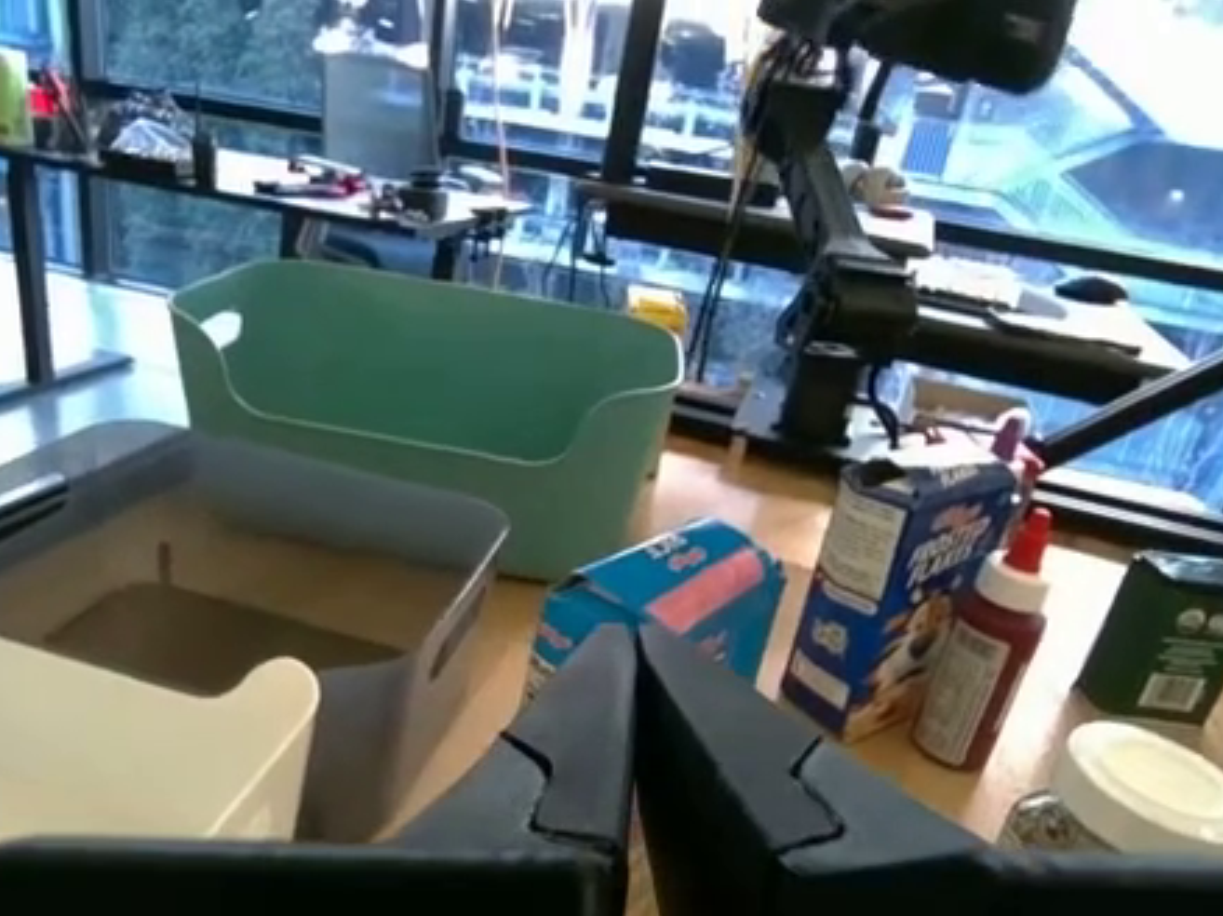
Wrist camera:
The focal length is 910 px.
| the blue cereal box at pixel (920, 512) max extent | 0.134 m |
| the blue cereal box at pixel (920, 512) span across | 0.065 m |
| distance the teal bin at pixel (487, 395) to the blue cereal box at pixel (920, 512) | 0.323 m |
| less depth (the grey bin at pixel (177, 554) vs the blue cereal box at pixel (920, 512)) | the blue cereal box |
